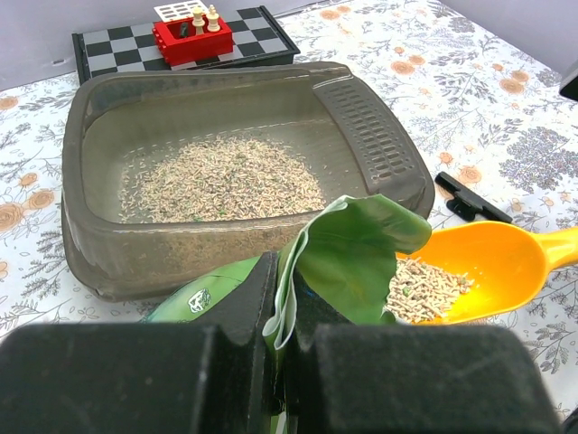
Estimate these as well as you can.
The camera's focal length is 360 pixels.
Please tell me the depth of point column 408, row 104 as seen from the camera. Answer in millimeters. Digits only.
542

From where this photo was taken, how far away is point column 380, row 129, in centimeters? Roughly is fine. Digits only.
39

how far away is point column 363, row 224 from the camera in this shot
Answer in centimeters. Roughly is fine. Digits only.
14

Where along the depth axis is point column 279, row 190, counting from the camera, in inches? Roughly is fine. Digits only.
16

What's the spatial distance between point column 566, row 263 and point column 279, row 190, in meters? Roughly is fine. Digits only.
0.27

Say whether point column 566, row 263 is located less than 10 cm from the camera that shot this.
No.

